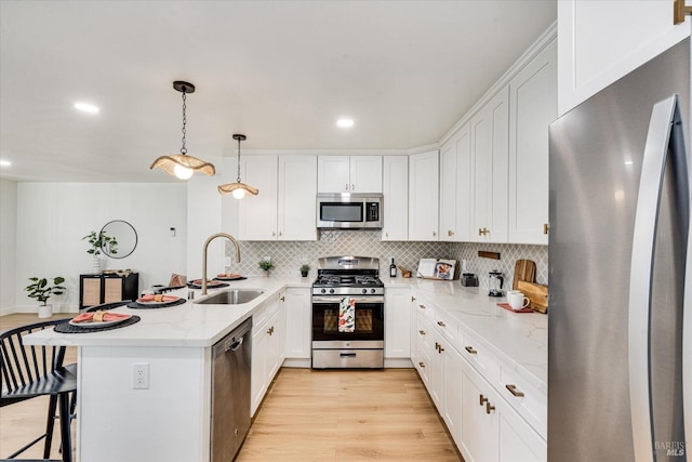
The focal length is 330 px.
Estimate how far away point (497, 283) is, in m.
2.748
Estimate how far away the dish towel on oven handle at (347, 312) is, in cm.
346.7
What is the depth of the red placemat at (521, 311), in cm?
214.6
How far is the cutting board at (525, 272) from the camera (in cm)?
240.2
